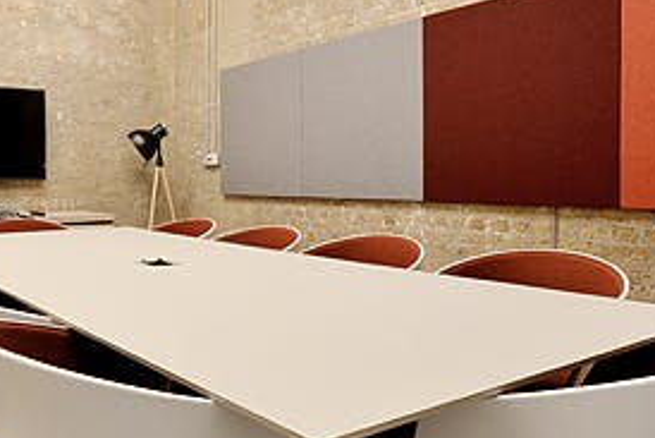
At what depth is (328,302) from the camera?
1773 millimetres

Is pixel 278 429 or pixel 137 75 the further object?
pixel 137 75

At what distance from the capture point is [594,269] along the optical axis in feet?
7.82

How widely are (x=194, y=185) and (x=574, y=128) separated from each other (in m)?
3.57

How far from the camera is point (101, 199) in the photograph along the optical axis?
5.87m

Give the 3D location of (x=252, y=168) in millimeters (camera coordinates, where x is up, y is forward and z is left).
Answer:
(406, 5254, 618)

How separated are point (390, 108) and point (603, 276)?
6.91ft

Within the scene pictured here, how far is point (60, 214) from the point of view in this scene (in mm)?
5398

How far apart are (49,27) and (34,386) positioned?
5.19 m

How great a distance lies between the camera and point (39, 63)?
17.6ft

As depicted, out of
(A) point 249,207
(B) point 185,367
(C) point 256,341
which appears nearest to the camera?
(B) point 185,367

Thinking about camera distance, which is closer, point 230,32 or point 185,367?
point 185,367

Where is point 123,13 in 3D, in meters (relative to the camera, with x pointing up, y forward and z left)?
(1.92, 5.90, 1.92)

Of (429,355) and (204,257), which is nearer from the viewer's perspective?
(429,355)

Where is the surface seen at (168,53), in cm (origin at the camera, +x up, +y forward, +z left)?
(159, 618, 154)

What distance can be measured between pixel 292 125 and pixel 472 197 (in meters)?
1.59

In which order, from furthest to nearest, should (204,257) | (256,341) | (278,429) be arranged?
(204,257) → (256,341) → (278,429)

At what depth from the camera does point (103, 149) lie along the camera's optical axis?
587 centimetres

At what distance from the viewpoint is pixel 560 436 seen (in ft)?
3.63

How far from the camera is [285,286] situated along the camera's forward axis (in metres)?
2.02

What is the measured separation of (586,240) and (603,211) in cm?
16

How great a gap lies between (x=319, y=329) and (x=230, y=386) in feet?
1.44

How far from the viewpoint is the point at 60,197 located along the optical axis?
562 cm
